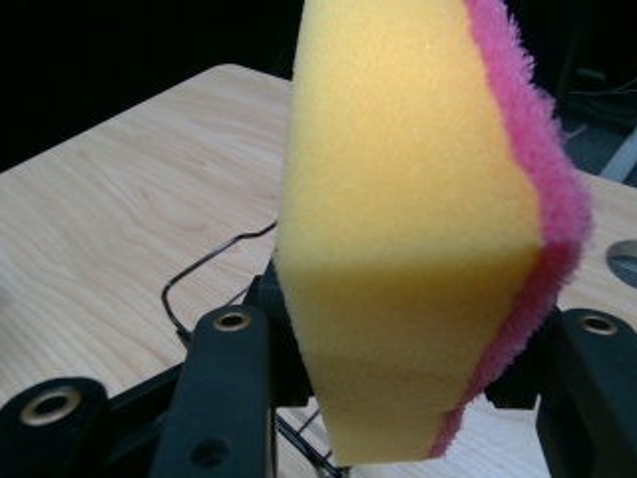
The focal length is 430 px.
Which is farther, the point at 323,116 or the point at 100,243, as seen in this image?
the point at 100,243

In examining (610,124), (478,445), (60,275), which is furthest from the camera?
(610,124)

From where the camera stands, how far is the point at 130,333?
304 millimetres

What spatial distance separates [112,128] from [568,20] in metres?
1.484

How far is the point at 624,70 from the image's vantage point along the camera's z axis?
5.091 ft

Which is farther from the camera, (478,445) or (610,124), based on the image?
(610,124)

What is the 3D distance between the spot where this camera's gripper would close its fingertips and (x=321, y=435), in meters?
0.160

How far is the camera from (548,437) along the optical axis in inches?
2.72

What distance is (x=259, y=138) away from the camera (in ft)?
1.510

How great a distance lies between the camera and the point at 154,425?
0.223 ft

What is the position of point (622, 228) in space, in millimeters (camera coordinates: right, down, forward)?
(231, -8, 310)

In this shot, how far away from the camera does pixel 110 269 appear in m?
0.351

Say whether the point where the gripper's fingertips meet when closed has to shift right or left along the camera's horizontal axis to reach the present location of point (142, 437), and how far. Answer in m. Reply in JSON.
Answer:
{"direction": "left", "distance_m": 0.044}

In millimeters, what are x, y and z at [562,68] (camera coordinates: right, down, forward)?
(823, -576, 1391)

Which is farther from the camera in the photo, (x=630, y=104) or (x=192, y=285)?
(x=630, y=104)

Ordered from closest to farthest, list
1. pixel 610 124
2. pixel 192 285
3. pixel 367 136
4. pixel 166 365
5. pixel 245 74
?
pixel 367 136 < pixel 166 365 < pixel 192 285 < pixel 245 74 < pixel 610 124

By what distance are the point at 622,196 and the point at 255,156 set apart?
330 millimetres

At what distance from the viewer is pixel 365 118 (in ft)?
0.135

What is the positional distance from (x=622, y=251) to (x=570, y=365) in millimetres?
303

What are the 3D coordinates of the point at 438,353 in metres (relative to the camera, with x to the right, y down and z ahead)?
(0.014, 0.013, 0.049)

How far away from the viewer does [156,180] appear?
428 mm

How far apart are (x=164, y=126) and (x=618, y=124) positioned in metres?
1.630

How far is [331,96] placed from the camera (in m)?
0.044

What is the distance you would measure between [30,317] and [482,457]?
0.317m

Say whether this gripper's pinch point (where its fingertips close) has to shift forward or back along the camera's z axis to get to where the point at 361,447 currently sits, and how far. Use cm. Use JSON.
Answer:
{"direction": "back", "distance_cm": 2.0}

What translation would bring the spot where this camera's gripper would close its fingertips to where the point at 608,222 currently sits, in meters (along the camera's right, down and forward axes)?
(0.205, -0.020, 0.204)
